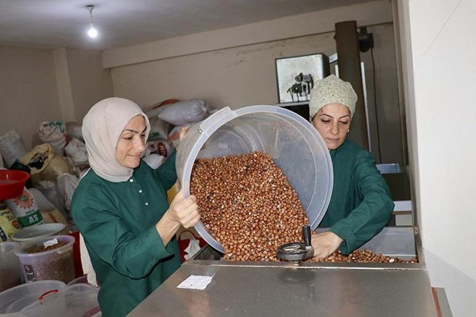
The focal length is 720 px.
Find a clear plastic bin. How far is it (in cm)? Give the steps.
Location: (268, 140)
Edge pixels: (187, 134), (331, 169)
Apparent span = sqrt((331 - 187)**2 + (169 - 134)**2) = 148 px
Physical span ~ 53.6 cm
Distance from the camera = focal length * physical span / apparent span = 720 * 53.6 / 148 = 260.8 cm
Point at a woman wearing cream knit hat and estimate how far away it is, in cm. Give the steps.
Location: (350, 173)
Edge pixels: (332, 75), (357, 246)
Apparent span = sqrt((357 - 332)**2 + (246 - 75)**2) = 173 px
Physical span ~ 65.0 cm
Distance from the camera = focal length * physical span / apparent span = 720 * 65.0 / 173 = 270.5 cm
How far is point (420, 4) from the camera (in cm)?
221.2
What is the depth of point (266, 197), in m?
2.559
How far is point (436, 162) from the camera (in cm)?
224.2
